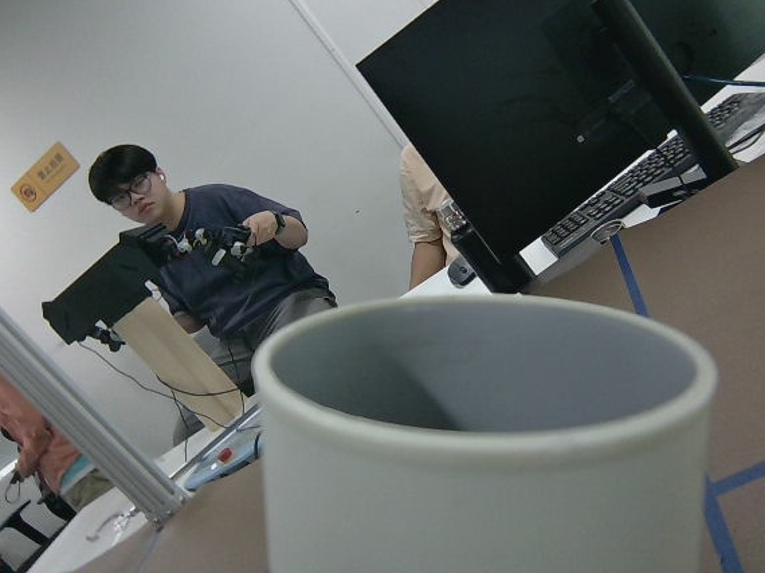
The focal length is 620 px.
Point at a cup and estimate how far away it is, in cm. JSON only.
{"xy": [451, 395], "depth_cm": 15.9}
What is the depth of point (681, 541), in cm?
10.0
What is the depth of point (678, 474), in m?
0.095
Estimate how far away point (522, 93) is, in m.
0.775
